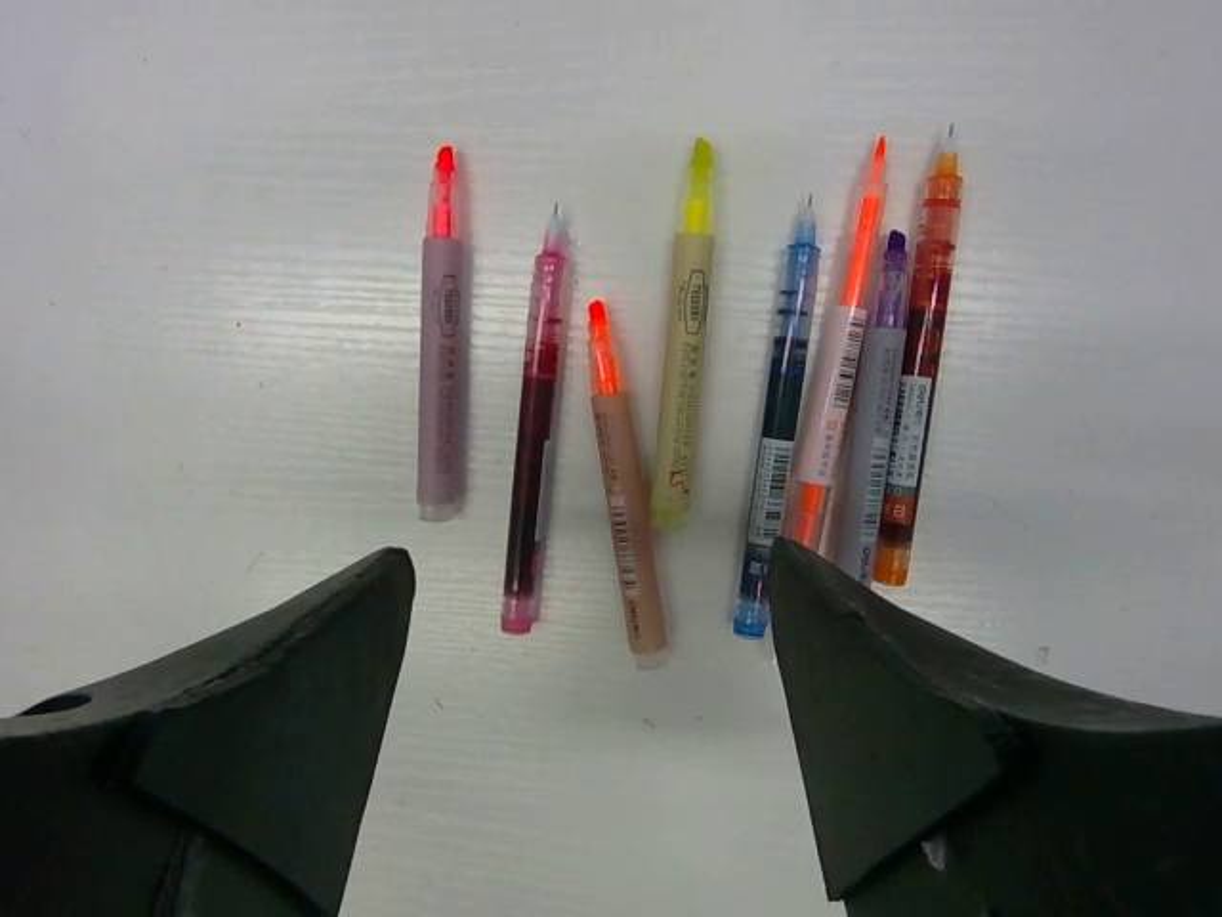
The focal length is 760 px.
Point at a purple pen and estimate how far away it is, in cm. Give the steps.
Pixel: (443, 287)
Opposite edges: (440, 520), (447, 146)
Span in the image = √((447 − 440)² + (520 − 146)²) = 374 px
True span ≈ 10.6 cm
Distance from the camera = focal length × true span ÷ span in the image = 760 × 10.6 ÷ 374 = 21.5 cm
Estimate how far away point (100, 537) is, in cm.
23.9
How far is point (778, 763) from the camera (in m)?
0.226
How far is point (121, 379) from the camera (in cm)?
23.1
